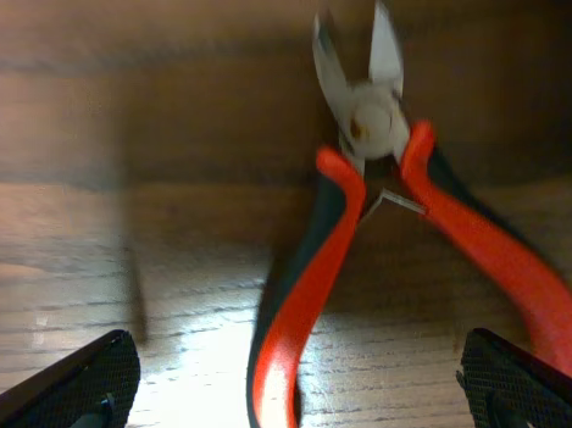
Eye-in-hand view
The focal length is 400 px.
1. I'm aiming for the pliers seen at (378,134): left or right from here?
right
2. Depth reading at the pliers seen at (378,134)? Roughly is fine.
about 9 centimeters
3. How should the TCP move vertically in its camera image, up or down, to point straight at the pliers seen at (378,134)?
up
